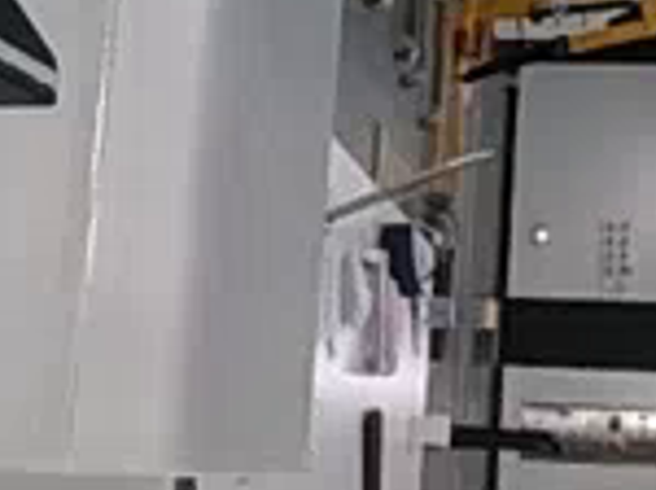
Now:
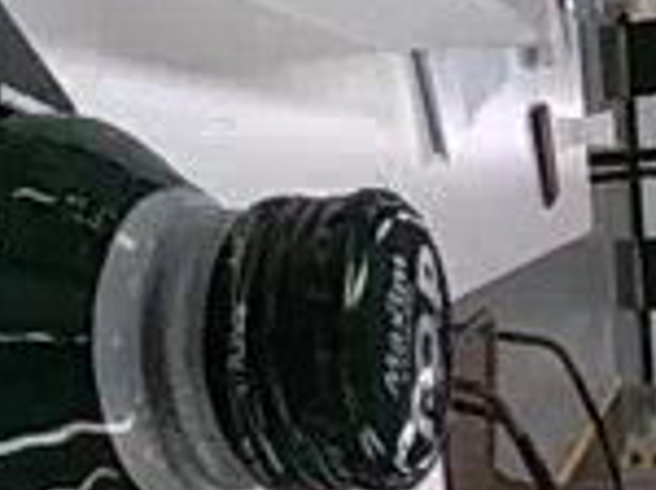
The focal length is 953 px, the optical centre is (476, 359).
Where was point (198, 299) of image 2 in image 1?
out of view
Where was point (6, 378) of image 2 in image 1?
out of view
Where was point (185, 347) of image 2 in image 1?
out of view
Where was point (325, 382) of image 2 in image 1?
out of view
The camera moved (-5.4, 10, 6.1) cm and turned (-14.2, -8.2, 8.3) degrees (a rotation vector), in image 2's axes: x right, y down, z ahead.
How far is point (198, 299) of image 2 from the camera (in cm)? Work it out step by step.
Same point in image 1: out of view, so can't triangulate
Depth ≈ 11.4 cm
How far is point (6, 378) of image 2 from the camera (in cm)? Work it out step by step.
Same point in image 1: out of view, so can't triangulate
Depth ≈ 10.6 cm
